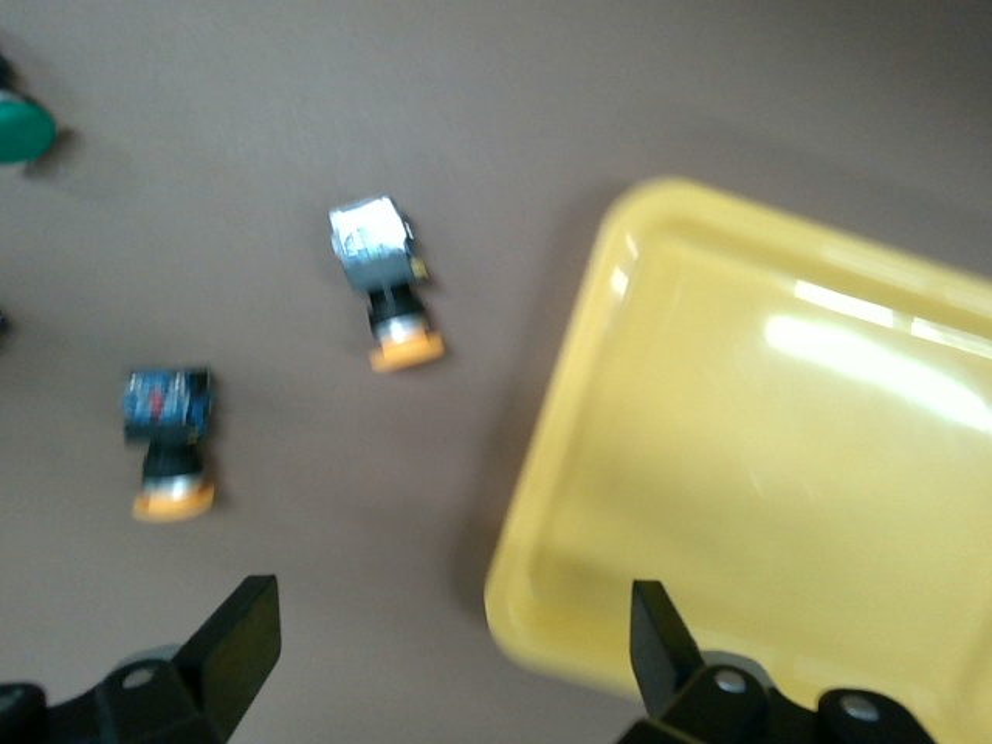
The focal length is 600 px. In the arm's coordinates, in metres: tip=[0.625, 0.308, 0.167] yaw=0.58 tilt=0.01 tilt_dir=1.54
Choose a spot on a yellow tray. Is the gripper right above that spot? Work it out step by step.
Yellow tray: pixel (763, 440)
Where the gripper would land: (476, 447)
Error right in the picture: about 0.163 m
Error up in the picture: about 0.001 m
Picture right, in the arm's axes = (cos(yaw), sin(yaw)) = (cos(0.58), sin(0.58)) = (0.836, 0.548)
Picture up, in the arm's axes = (-sin(yaw), cos(yaw)) = (-0.548, 0.836)
Move = error right * picture right + error up * picture up = 0.163 * (0.836, 0.548) + 0.001 * (-0.548, 0.836) = (0.136, 0.090) m
New position = tip + move = (0.625, 0.308) + (0.136, 0.090) = (0.761, 0.398) m
Distance to move = sqrt(0.136^2 + 0.090^2) = 0.163 m
Lined up (within 0.02 m)? 0.163 >= 0.02, so no
